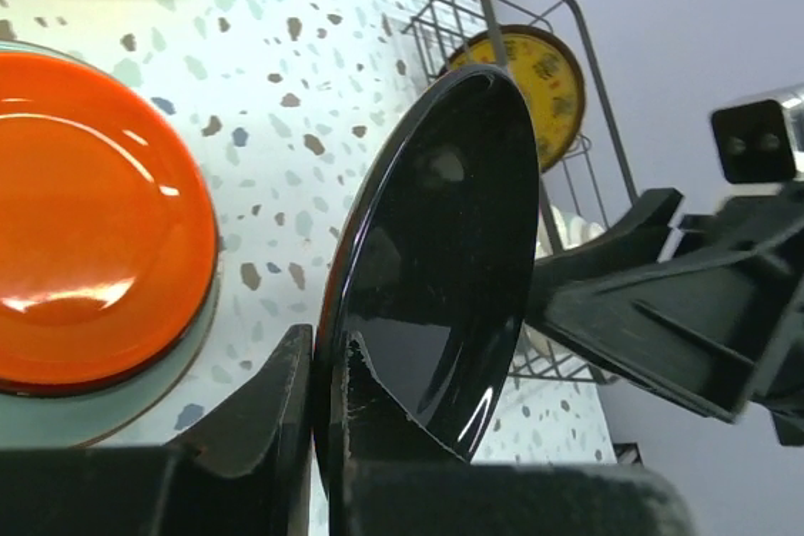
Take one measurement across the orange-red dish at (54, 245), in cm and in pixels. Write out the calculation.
Real span ≈ 15.2 cm
Opposite edges: (54, 59), (54, 392)
Apparent span = 392 - 59 = 333 px
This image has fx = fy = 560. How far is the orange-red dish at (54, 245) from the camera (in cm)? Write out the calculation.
Distance from the camera = focal length × real span / apparent span = 560 × 15.2 / 333 = 25.6 cm
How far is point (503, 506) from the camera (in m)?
0.032
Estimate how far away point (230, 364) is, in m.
0.338
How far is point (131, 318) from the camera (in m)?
0.263
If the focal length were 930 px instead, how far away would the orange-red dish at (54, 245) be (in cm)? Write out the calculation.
Distance from the camera = focal length × real span / apparent span = 930 × 15.2 / 333 = 42.5 cm
